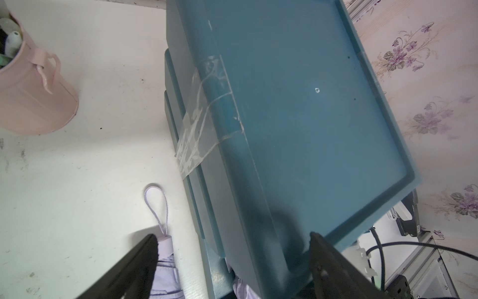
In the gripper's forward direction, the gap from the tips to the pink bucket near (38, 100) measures 13.4 centimeters.
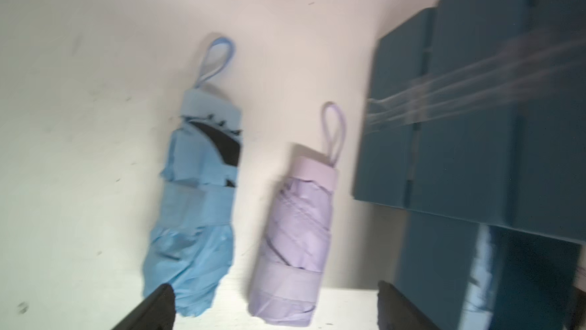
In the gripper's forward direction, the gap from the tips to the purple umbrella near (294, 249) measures 10.0 centimeters.
